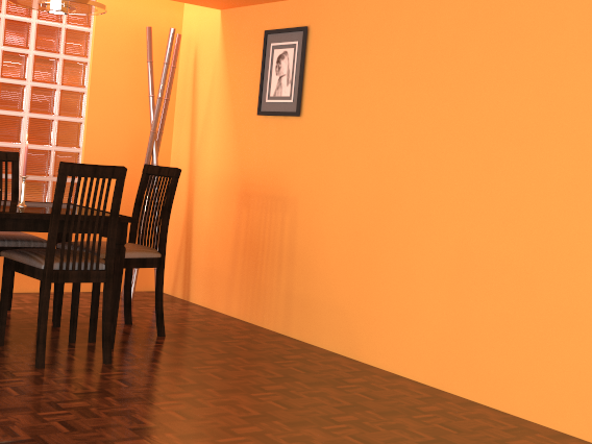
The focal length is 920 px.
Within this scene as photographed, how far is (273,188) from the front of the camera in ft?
15.8

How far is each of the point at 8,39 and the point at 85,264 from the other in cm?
192

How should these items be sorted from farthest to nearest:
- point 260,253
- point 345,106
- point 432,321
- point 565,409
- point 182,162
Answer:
1. point 182,162
2. point 260,253
3. point 345,106
4. point 432,321
5. point 565,409

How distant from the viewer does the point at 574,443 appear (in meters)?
3.30

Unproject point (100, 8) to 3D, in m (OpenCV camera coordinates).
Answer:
(-0.85, -0.93, 3.95)

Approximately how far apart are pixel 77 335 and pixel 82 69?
5.81 ft

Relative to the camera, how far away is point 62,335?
4.18 meters

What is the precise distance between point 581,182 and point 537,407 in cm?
84

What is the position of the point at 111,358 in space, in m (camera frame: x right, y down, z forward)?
(-0.75, 0.55, 3.73)

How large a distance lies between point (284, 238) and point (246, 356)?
2.70 ft

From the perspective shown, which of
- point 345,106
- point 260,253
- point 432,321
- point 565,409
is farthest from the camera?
point 260,253

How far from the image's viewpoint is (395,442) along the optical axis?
3.08 m

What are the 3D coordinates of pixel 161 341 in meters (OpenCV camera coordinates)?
(-0.62, 0.55, 4.26)

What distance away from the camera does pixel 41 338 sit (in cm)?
355

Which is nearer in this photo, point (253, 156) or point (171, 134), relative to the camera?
point (253, 156)

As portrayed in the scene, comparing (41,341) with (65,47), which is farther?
(65,47)

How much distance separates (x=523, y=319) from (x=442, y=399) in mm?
461

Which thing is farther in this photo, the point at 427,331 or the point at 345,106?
the point at 345,106

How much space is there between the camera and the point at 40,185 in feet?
17.0

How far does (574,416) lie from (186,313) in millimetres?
2305

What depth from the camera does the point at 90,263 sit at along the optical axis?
367cm

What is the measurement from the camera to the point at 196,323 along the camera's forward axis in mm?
4784

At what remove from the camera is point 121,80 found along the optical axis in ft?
17.7
